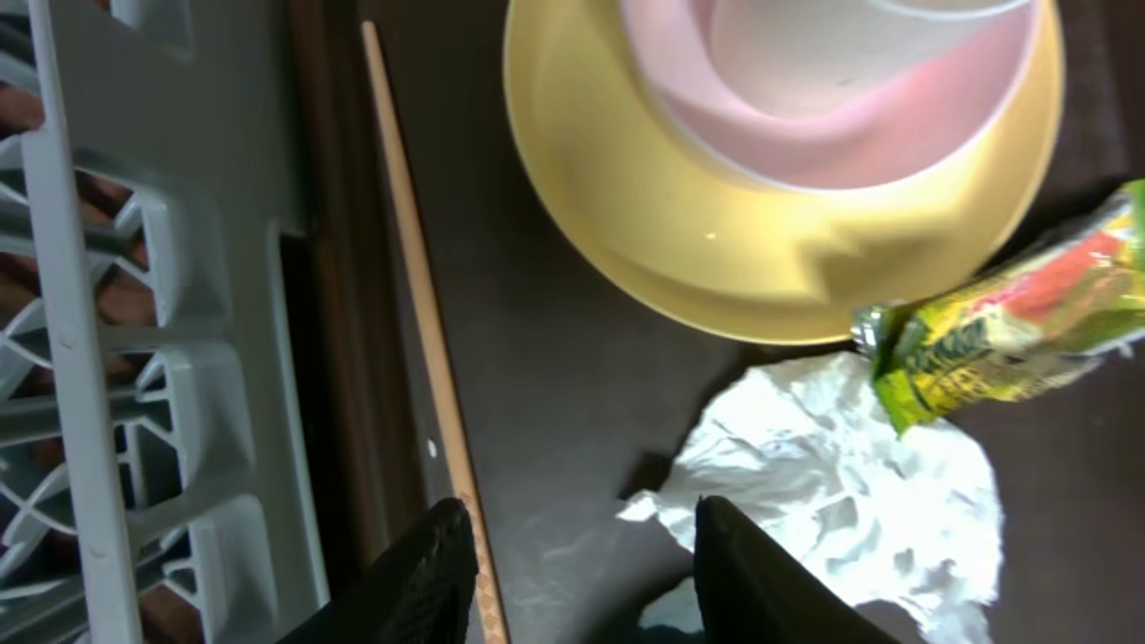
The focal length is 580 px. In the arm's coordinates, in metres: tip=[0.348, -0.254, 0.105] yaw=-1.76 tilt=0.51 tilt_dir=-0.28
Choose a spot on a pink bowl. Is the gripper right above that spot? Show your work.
Pink bowl: at (868, 145)
Where the gripper would land: (558, 436)
Error right in the image ≈ 0.095 m
Error up in the image ≈ 0.095 m
Image right, in the arm's axes = (cos(yaw), sin(yaw)) = (cos(-1.76), sin(-1.76)) = (-0.188, -0.982)
Image up, in the arm's axes = (-sin(yaw), cos(yaw)) = (0.982, -0.188)
Move = error right * image right + error up * image up = 0.095 * (-0.188, -0.982) + 0.095 * (0.982, -0.188) = (0.075, -0.111) m
Goal = tip + move = (0.348, -0.254) + (0.075, -0.111) = (0.423, -0.365) m
Distance to move = sqrt(0.075^2 + (-0.111)^2) = 0.134 m
Lined up (within 0.02 m)? 0.134 >= 0.02, so no
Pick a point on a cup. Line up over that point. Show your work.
Cup: at (805, 52)
Where the gripper would land: (558, 436)
Error right in the image ≈ 0.060 m
Error up in the image ≈ 0.106 m
Image right, in the arm's axes = (cos(yaw), sin(yaw)) = (cos(-1.76), sin(-1.76)) = (-0.188, -0.982)
Image up, in the arm's axes = (-sin(yaw), cos(yaw)) = (0.982, -0.188)
Move = error right * image right + error up * image up = 0.060 * (-0.188, -0.982) + 0.106 * (0.982, -0.188) = (0.093, -0.079) m
Goal = tip + move = (0.348, -0.254) + (0.093, -0.079) = (0.441, -0.333) m
Distance to move = sqrt(0.093^2 + (-0.079)^2) = 0.122 m
Already lined up (within 0.02 m)? 0.122 >= 0.02, so no
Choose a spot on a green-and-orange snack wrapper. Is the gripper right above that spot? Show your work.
Green-and-orange snack wrapper: at (999, 340)
Where the gripper would land: (558, 436)
Error right in the image ≈ 0.150 m
Error up in the image ≈ 0.035 m
Image right, in the arm's axes = (cos(yaw), sin(yaw)) = (cos(-1.76), sin(-1.76)) = (-0.188, -0.982)
Image up, in the arm's axes = (-sin(yaw), cos(yaw)) = (0.982, -0.188)
Move = error right * image right + error up * image up = 0.150 * (-0.188, -0.982) + 0.035 * (0.982, -0.188) = (0.006, -0.154) m
Goal = tip + move = (0.348, -0.254) + (0.006, -0.154) = (0.354, -0.408) m
Distance to move = sqrt(0.006^2 + (-0.154)^2) = 0.154 m
Lined up (within 0.02 m)? 0.154 >= 0.02, so no
